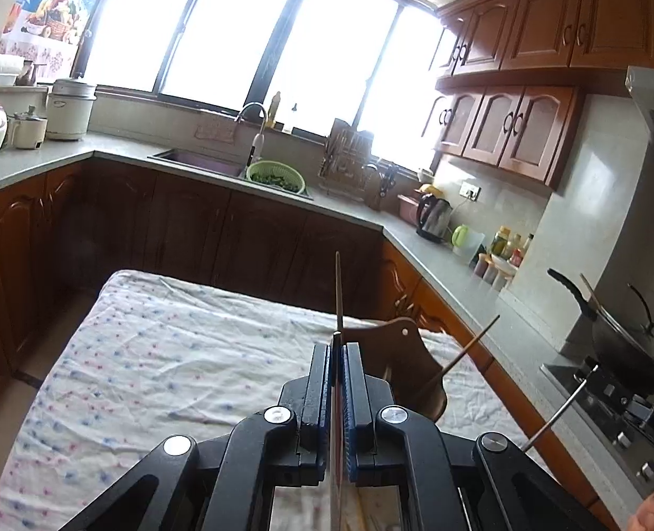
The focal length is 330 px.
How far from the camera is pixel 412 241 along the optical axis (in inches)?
56.07

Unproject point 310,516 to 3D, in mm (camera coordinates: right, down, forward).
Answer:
(-19, 265, 269)

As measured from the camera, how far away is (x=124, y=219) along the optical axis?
1282mm

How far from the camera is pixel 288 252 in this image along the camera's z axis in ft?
4.91

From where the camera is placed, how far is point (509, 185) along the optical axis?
147.1 cm

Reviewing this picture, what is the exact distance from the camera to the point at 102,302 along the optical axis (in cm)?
44.6

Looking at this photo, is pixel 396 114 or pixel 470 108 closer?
pixel 470 108

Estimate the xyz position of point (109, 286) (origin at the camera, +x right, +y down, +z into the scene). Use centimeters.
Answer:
(-39.3, 3.6, 49.3)

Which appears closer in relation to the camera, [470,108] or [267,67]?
[470,108]

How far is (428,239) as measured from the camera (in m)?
1.62

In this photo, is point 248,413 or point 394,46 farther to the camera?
point 394,46

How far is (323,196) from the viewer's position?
1.66 metres

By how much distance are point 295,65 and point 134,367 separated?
79.26 inches

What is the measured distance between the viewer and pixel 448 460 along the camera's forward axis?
59 mm

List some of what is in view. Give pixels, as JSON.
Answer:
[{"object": "thin metal chopstick", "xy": [335, 514]}]

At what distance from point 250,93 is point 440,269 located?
1.56 m

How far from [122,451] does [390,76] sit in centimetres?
231.6

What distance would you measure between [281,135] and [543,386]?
174.3 cm
